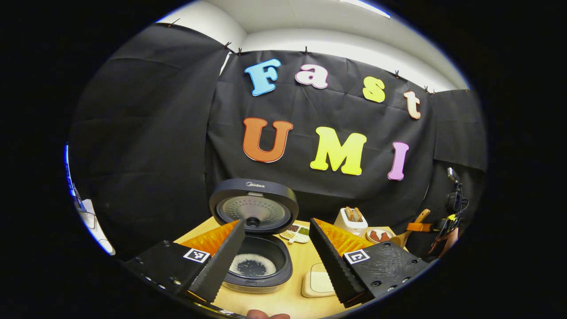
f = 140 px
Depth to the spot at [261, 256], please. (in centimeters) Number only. 39.0
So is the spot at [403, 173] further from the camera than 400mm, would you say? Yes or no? yes
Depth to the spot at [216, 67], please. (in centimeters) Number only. 70.6
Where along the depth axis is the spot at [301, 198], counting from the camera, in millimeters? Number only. 852
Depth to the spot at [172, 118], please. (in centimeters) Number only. 57.7
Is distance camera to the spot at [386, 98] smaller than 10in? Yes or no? no
